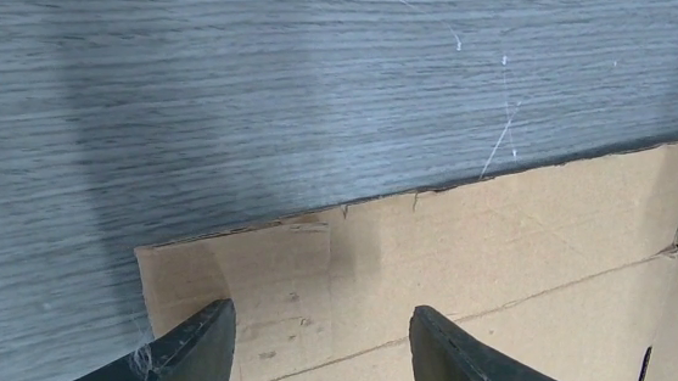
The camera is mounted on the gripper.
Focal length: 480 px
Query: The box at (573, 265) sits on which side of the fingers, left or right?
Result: right
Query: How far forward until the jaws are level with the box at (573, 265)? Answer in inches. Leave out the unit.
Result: 2.0
